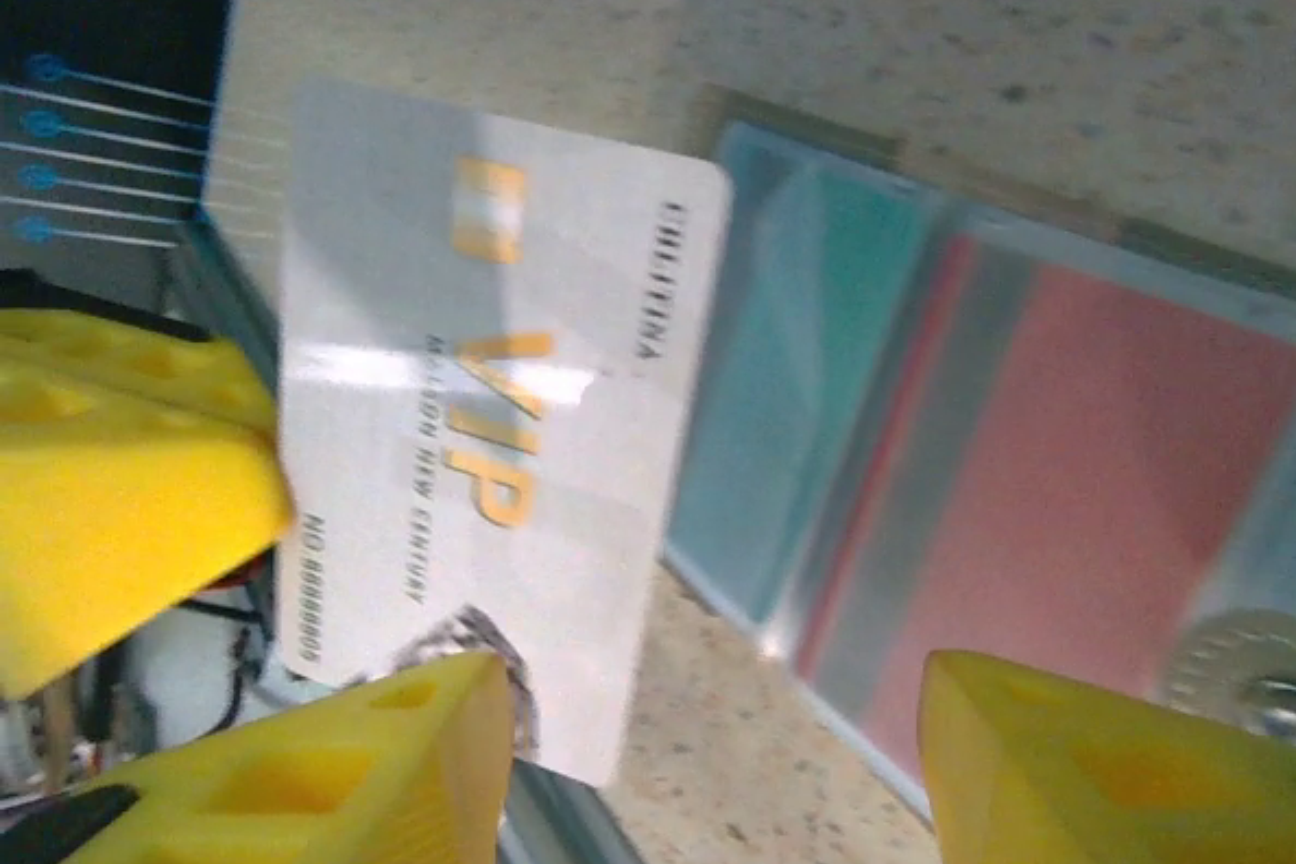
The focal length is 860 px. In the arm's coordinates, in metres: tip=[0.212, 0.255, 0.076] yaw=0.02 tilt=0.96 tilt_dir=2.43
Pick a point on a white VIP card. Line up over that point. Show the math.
White VIP card: at (496, 280)
Spot straight below the gripper: (987, 627)
Gap right in the image ≈ -0.018 m
Gap up in the image ≈ 0.047 m
Image right, in the arm's axes = (cos(yaw), sin(yaw)) = (cos(0.02), sin(0.02)) = (1.000, 0.020)
Image up, in the arm's axes = (-sin(yaw), cos(yaw)) = (-0.020, 1.000)
Move = gap right × image right + gap up × image up = -0.018 × (1.000, 0.020) + 0.047 × (-0.020, 1.000) = (-0.019, 0.047) m
Goal = tip + move = (0.212, 0.255) + (-0.019, 0.047) = (0.193, 0.302) m
Length of the move = √((-0.019)² + 0.047²) = 0.051 m
Lined up before the move (within 0.02 m)? 0.051 ≥ 0.02, so no
